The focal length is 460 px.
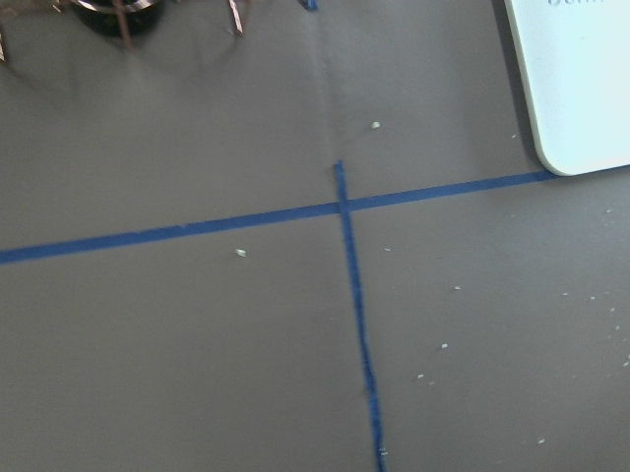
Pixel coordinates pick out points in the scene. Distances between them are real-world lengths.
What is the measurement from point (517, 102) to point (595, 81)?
0.341ft

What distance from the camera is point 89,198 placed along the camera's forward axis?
0.312m

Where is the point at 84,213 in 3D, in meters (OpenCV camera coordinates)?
(-0.157, -0.017, 0.310)

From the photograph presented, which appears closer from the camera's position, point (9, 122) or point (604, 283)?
point (9, 122)

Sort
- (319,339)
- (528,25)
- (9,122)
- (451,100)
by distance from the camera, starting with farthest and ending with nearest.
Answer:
(528,25), (451,100), (319,339), (9,122)

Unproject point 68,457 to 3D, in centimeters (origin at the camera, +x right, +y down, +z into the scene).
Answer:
(-16.3, 14.5, 30.1)

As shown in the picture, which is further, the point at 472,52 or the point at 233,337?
the point at 472,52

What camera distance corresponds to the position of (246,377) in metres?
0.340

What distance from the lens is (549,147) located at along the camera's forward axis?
0.436m

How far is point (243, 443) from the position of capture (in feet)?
1.105

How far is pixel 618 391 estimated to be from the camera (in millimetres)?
457

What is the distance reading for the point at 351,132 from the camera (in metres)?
0.376

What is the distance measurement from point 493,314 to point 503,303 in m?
0.015

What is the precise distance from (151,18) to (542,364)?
1.453ft

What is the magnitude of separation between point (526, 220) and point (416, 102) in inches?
6.01

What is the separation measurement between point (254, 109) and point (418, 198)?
156mm

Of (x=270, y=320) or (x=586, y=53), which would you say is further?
(x=586, y=53)

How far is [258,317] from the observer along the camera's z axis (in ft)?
1.130

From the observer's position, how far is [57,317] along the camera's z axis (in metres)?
0.302

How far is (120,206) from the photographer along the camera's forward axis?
0.318 meters

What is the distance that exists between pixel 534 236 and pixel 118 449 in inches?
15.32

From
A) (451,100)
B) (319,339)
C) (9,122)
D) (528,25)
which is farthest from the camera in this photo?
(528,25)

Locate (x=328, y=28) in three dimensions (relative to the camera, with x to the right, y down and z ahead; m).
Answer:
(0.010, -0.172, 0.373)
